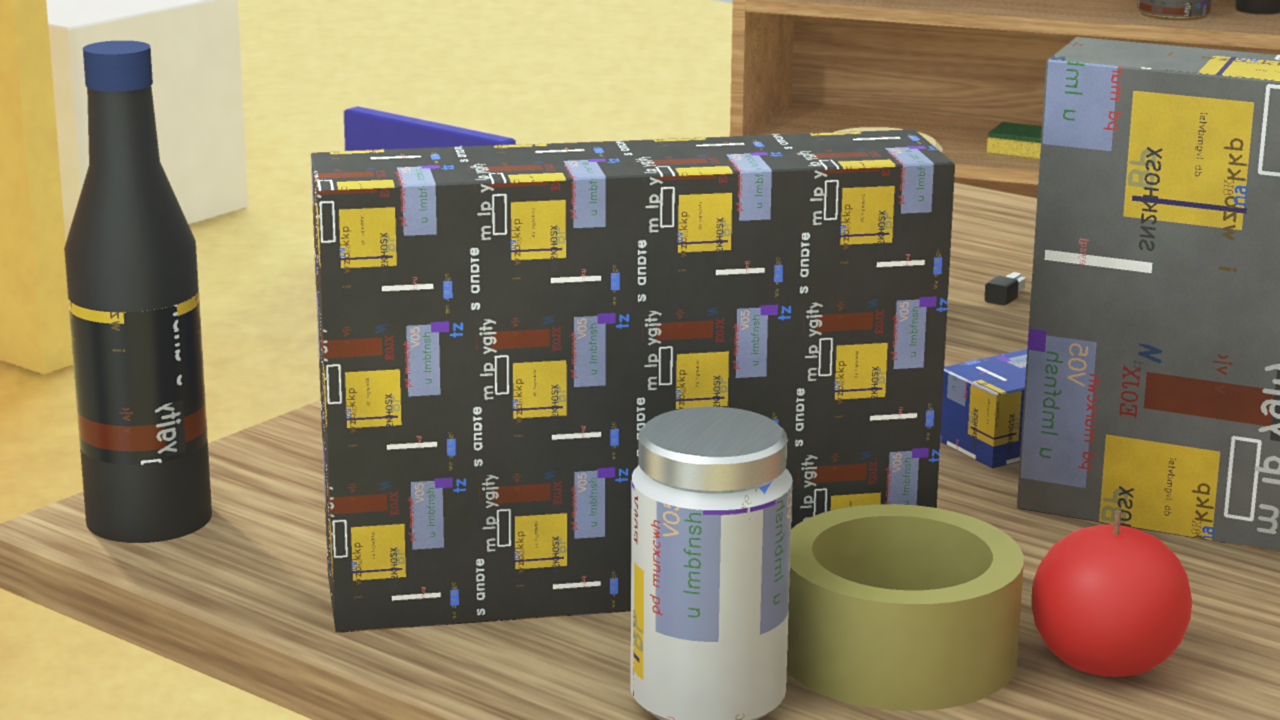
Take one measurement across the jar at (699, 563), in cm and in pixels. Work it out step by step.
Actual size ~ 6.2 cm
Edges: (631, 562), (789, 565)
Size in the image = sqrt((789 - 631)**2 + (565 - 562)**2) = 158 px
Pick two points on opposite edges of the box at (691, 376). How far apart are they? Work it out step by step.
Actual size ~ 27.1 cm
Edges: (320, 392), (943, 366)
Size in the image = sqrt((943 - 320)**2 + (392 - 366)**2) = 624 px
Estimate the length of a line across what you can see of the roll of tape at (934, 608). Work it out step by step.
Actual size ~ 9.5 cm
Edges: (789, 604), (1019, 611)
Size in the image = sqrt((1019 - 789)**2 + (611 - 604)**2) = 230 px
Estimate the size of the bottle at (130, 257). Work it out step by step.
Actual size ~ 23.5 cm
Edges: (114, 41), (152, 541)
Size in the image = sqrt((152 - 114)**2 + (541 - 41)**2) = 501 px
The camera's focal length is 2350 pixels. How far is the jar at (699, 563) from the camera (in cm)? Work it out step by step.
Distance from the camera = focal length * actual size / size in the image = 2350 * 6.2 / 158 = 92.2 cm
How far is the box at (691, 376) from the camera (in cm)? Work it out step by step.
Distance from the camera = focal length * actual size / size in the image = 2350 * 27.1 / 624 = 102.1 cm
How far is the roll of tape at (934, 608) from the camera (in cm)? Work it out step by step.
Distance from the camera = focal length * actual size / size in the image = 2350 * 9.5 / 230 = 97.1 cm
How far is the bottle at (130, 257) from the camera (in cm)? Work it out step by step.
Distance from the camera = focal length * actual size / size in the image = 2350 * 23.5 / 501 = 110.2 cm
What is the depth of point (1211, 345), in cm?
108.8
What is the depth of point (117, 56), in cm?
104.4
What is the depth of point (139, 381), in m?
1.08
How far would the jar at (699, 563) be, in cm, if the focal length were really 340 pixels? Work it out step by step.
Distance from the camera = focal length * actual size / size in the image = 340 * 6.2 / 158 = 13.3 cm
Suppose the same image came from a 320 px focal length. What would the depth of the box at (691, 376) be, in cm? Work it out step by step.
Distance from the camera = focal length * actual size / size in the image = 320 * 27.1 / 624 = 13.9 cm
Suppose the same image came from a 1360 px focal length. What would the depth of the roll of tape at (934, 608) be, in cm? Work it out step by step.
Distance from the camera = focal length * actual size / size in the image = 1360 * 9.5 / 230 = 56.2 cm
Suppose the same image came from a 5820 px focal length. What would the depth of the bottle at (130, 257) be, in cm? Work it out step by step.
Distance from the camera = focal length * actual size / size in the image = 5820 * 23.5 / 501 = 273.0 cm
